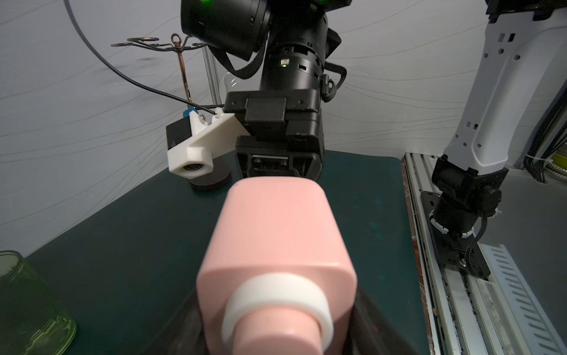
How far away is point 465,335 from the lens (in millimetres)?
264

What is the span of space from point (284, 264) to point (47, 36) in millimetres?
622

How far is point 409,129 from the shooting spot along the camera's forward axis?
2.046ft

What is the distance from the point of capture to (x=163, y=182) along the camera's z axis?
1.909 ft

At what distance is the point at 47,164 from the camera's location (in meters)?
0.413

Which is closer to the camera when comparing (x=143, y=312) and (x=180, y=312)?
(x=180, y=312)

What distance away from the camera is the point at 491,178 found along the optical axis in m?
0.301

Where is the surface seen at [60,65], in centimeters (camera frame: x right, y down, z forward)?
(-45.4, -20.4, 40.9)

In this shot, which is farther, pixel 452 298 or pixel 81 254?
pixel 81 254

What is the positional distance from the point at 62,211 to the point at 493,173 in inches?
32.46

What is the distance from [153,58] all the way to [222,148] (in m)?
0.604

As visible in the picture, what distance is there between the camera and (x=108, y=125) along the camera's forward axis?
50.3 centimetres

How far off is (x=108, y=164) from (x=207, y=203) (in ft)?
0.917

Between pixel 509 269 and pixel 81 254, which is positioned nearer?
pixel 509 269

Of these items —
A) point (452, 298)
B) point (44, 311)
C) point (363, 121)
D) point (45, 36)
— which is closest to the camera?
point (44, 311)

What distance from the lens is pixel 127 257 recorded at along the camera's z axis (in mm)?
382

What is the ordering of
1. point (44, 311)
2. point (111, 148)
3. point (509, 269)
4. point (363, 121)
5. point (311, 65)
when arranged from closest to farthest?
point (311, 65), point (44, 311), point (509, 269), point (111, 148), point (363, 121)

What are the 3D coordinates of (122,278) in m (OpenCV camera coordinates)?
(-0.277, 0.175, 0.348)

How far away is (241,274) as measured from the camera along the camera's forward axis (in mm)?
61

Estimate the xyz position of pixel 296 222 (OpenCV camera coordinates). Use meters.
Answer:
(0.006, 0.018, 0.076)

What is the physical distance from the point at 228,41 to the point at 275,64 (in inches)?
1.61

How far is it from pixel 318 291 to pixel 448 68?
0.696 meters

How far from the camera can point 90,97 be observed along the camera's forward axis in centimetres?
46.1
